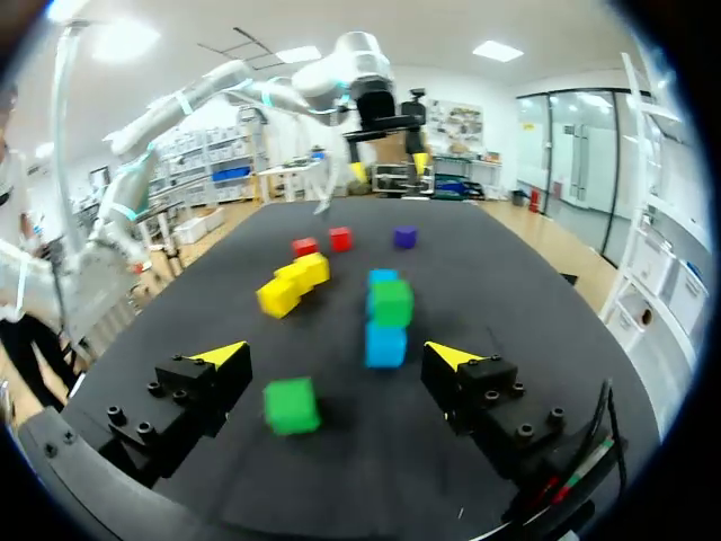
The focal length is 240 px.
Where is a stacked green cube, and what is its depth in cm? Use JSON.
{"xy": [391, 302], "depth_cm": 18.4}
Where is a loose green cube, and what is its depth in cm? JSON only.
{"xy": [292, 405], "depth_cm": 13.3}
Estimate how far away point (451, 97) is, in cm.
334.4
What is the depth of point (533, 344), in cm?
18.4
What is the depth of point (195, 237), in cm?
259.0
